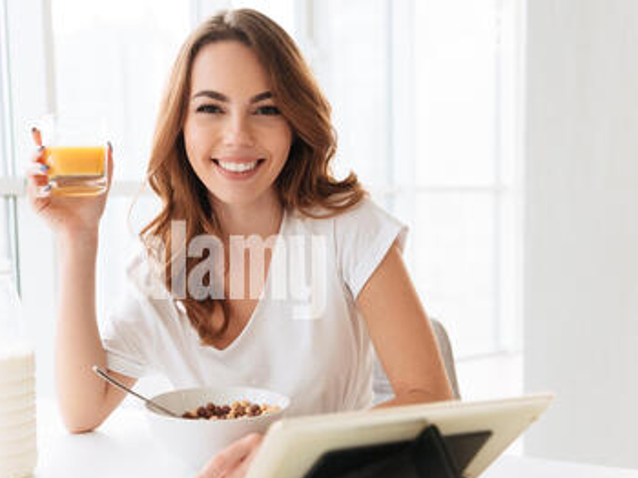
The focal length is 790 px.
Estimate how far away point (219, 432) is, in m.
0.967
